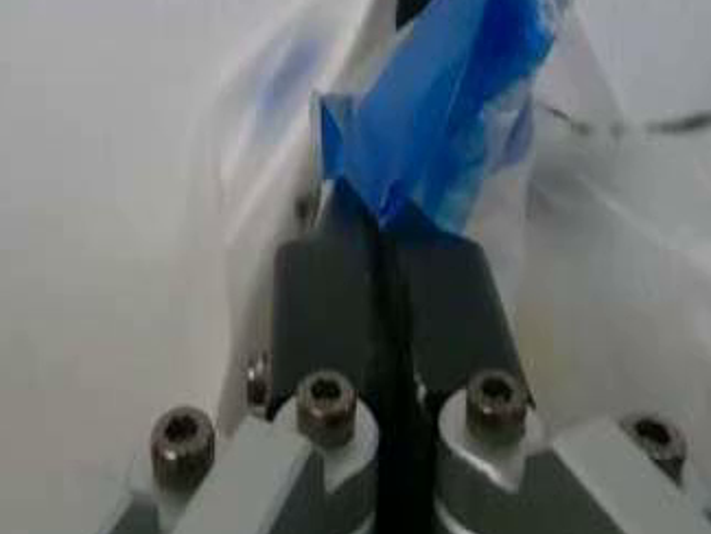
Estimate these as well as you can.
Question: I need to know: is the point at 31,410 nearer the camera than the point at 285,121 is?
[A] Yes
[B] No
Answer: B

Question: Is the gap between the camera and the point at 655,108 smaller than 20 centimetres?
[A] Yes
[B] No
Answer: B

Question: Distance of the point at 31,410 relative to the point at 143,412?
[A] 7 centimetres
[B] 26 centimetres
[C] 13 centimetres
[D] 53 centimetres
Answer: A

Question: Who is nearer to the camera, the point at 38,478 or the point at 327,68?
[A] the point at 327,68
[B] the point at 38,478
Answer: A

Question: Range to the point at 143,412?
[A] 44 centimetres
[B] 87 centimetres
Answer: A

